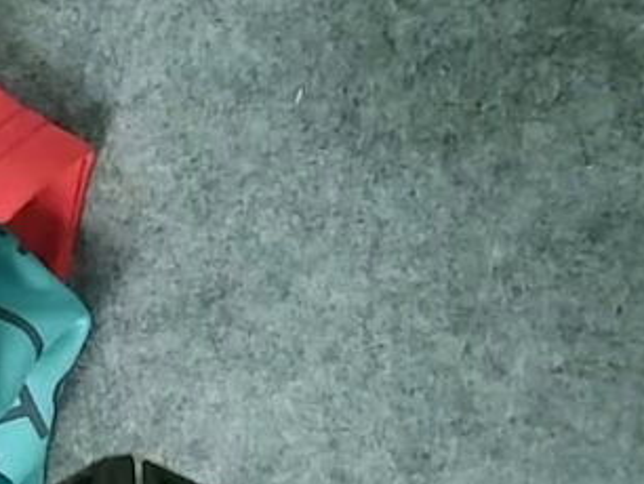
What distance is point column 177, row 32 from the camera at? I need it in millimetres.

Measured from the camera, point column 177, row 32 is 224 mm away.

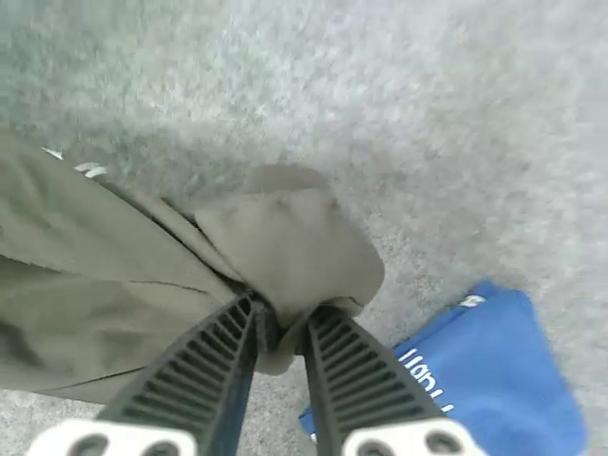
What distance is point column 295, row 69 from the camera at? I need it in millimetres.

Measured from the camera, point column 295, row 69 is 280 mm away.

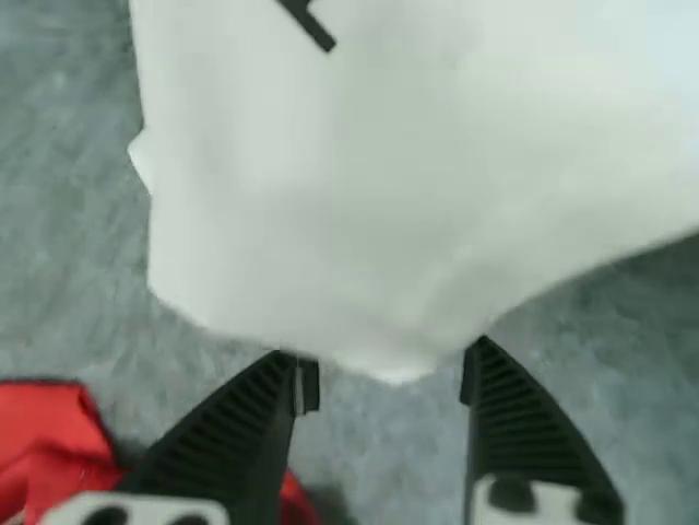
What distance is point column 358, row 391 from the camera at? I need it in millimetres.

Measured from the camera, point column 358, row 391 is 173 mm away.

